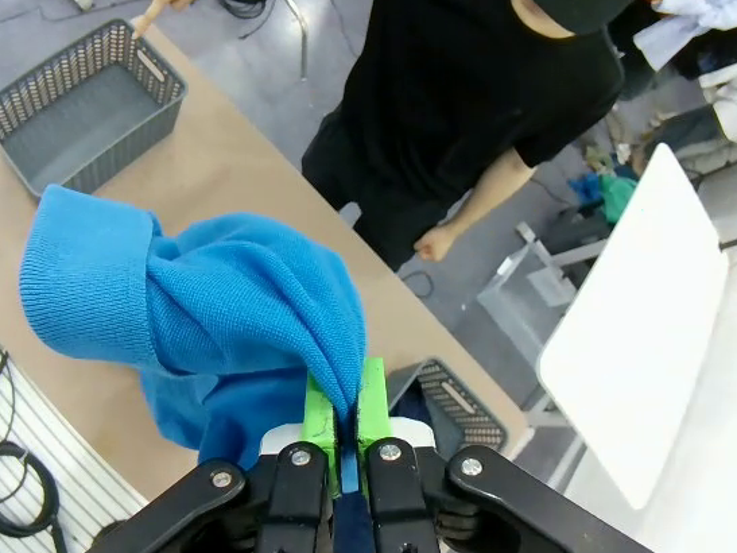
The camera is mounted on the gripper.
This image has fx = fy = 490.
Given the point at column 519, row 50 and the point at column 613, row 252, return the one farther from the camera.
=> the point at column 613, row 252
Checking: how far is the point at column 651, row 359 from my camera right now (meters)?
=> 1.24 m
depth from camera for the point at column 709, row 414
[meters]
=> 1.67 m
